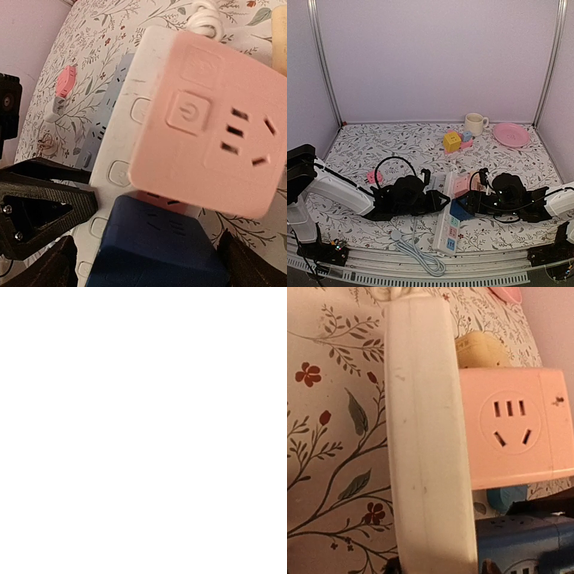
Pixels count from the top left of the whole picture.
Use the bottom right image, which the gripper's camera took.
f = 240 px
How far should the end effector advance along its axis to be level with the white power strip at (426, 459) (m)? The white power strip at (426, 459) is 0.015 metres ahead.
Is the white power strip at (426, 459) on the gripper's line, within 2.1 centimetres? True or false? false
